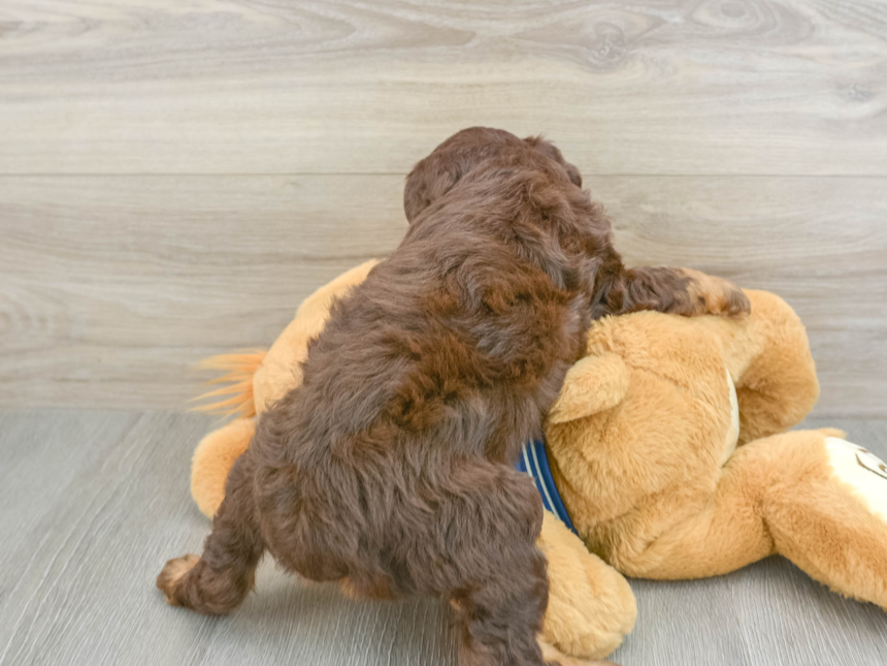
The surface at column 440, row 31 appears at a camera distance of 767 millimetres.
The distance between the lens and the tan plush lion toy at column 674, row 472 is 633 millimetres.
Seen from the camera, the blue ribbon on toy at column 544, row 479 lies at a depth of 646 millimetres.
A straight line from the blue ribbon on toy at column 544, row 479 to the tan plush lion toy at column 674, row 472 would be 80 millimetres long.
The surface at column 289, row 259 sits deeper in the scene than the surface at column 427, row 318, by 285 millimetres.
Looking through the camera, the surface at column 690, row 451 is about 634 millimetres away.
